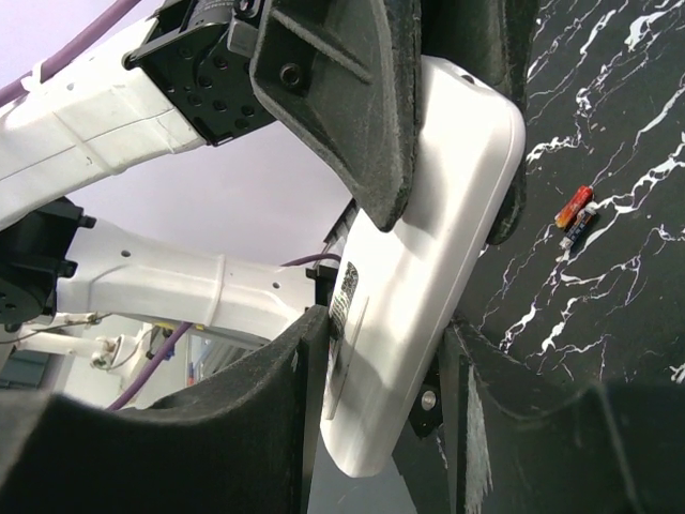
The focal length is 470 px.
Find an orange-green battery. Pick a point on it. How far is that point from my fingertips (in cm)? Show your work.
Where the fingertips would meet: at (384, 316), depth ≈ 14.9 cm
Orange-green battery: at (566, 214), depth ≈ 42.2 cm
Forward = object depth - fingertip depth = 42.2 - 14.9 = 27.3 cm
Right of the fingertips ≈ 15.2 cm
Down from the fingertips ≈ -6.0 cm
Distance = √(forward² + right² + down²) = √(27.3² + 15.2² + (-6.0)²) = 31.8 cm
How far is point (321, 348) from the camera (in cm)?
12.1
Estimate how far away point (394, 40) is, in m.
0.10
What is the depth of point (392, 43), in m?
0.10
